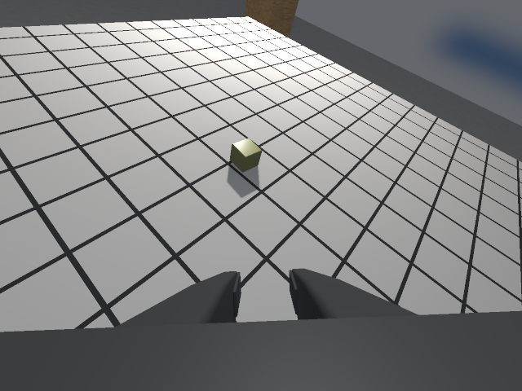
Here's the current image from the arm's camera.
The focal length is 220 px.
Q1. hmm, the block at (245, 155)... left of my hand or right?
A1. left

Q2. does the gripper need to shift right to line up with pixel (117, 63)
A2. no

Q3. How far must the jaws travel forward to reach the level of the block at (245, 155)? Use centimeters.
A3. around 11.1 cm

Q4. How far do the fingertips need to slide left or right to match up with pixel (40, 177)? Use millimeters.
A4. left by 173 mm

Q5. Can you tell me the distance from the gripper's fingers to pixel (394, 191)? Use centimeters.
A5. around 22.0 cm

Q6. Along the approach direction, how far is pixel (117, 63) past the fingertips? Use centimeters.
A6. around 21.2 cm

